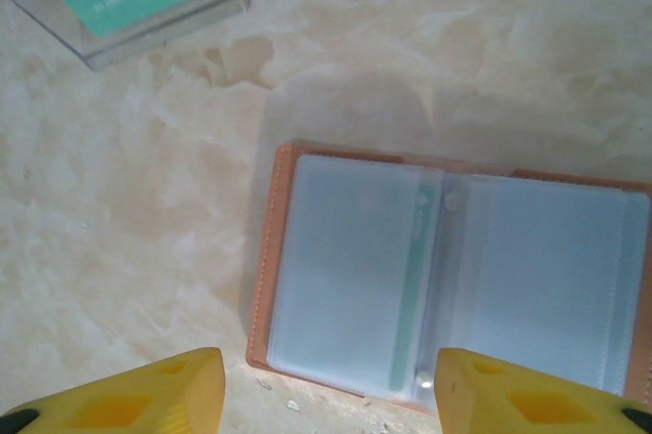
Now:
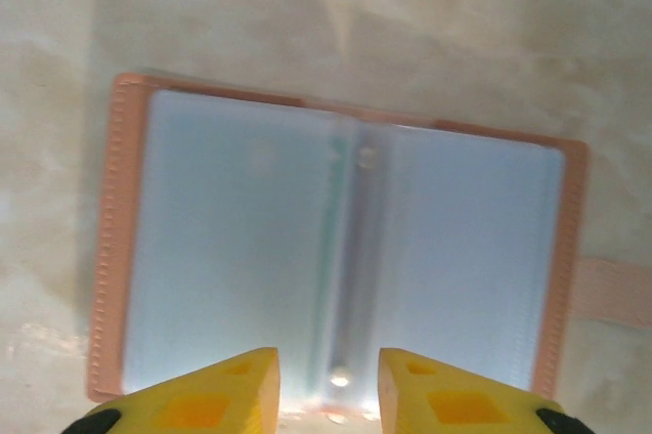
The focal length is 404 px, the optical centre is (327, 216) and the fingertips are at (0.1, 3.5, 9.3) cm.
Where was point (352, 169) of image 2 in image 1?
[438, 210]
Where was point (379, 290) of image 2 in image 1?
[455, 306]
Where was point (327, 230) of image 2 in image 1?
[414, 258]
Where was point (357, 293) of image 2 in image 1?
[443, 310]
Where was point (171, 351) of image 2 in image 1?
[298, 344]
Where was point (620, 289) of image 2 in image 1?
out of view
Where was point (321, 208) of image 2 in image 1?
[411, 241]
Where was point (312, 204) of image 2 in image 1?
[404, 237]
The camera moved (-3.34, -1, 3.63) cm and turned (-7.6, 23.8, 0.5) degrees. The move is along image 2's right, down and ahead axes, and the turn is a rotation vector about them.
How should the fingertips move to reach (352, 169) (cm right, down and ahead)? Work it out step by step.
In image 1: (438, 210)
Lens distortion: small
Without the rotation = (438, 210) rotated by (7.6, -23.8, -0.5) degrees = (267, 156)
Parallax in x = 267 - 352 = -85 px
Pixels from centre = 267 - 327 = -60 px
Depth = (focal length × move right - pixels from centre × move ahead) / parallax = (404 × (-3.34) - (-60) × 3.63) / (-85) = (-1349.36 - (-217.8)) / (-85) = -1131.56 / (-85) = 13.3 cm
Right of the camera = (x - centre x) × depth / focal length = (352 - 327) × 13.3 / 404 = 0.8 cm
Down from the camera = (y - centre y) × depth / focal length = (169 - 216) × 13.3 / 404 = -1.5 cm
Offset = (right, down, depth) - fingertips = (0.8, -1.5, 13.3) - (0.1, 3.5, 9.3) = (0.7, -5.0, 4.0) cm
Between the fingers? no
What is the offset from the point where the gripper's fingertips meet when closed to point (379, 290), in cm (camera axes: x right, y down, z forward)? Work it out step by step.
In image 1: (455, 306)
Lens distortion: small
Without the rotation = (455, 306) rotated by (7.6, -23.8, -0.5) degrees = (282, 248)
Parallax in x = 282 - 379 = -97 px
Pixels from centre = 282 - 327 = -45 px
Depth = (focal length × move right - pixels from centre × move ahead) / parallax = (404 × (-3.34) - (-45) × 3.63) / (-97) = (-1349.36 - (-163.35)) / (-97) = -1186.01 / (-97) = 12.2 cm
Right of the camera = (x - centre x) × depth / focal length = (379 - 327) × 12.2 / 404 = 1.6 cm
Down from the camera = (y - centre y) × depth / focal length = (290 - 216) × 12.2 / 404 = 2.2 cm
Offset = (right, down, depth) - fingertips = (1.6, 2.2, 12.2) - (0.1, 3.5, 9.3) = (1.5, -1.3, 2.9) cm
Between the fingers? no
